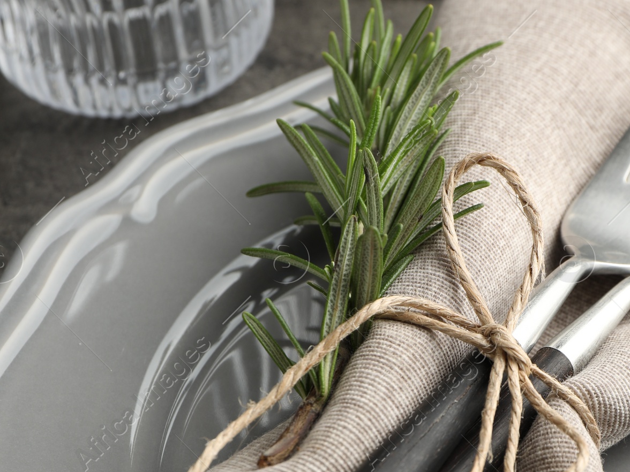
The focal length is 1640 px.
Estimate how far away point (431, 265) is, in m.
0.307
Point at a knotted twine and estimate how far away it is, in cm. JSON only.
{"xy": [460, 330], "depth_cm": 28.9}
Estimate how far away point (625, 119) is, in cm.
35.1
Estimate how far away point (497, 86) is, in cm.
33.5
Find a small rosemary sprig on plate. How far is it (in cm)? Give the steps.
Pixel: (370, 175)
Opposite edges: (305, 399), (428, 6)
Size in the image = √((428 - 305)² + (399 - 6)²) = 412 px
Real size ≈ 7.9 cm
Depth = focal length × real size / size in the image = 1640 × 7.9 / 412 = 31.4 cm
